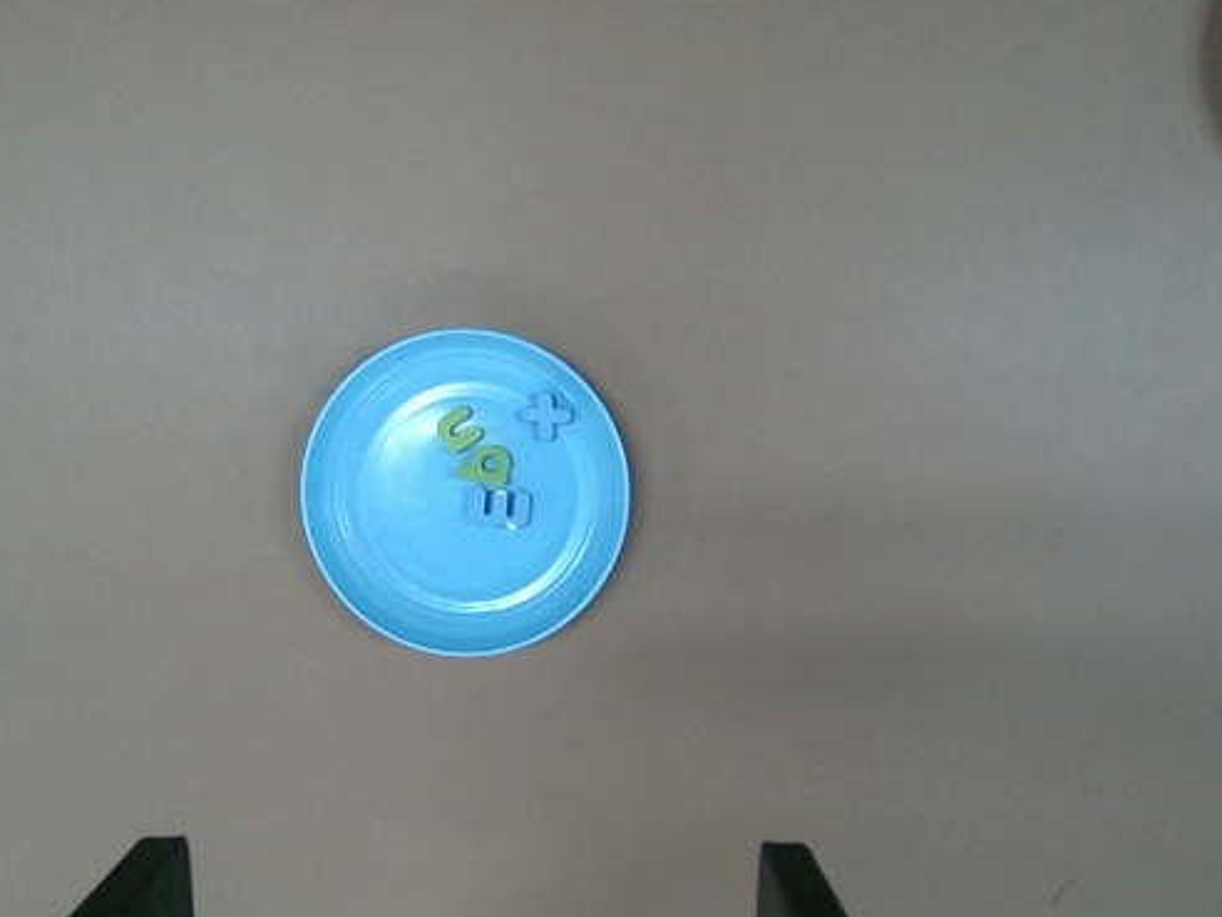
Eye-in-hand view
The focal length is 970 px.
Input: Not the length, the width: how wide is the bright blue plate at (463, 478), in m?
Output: 0.200 m
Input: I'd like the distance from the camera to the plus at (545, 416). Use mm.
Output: 594 mm
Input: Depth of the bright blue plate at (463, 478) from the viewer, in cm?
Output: 60.2 cm
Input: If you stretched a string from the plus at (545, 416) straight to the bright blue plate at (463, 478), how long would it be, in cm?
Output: 6.4 cm
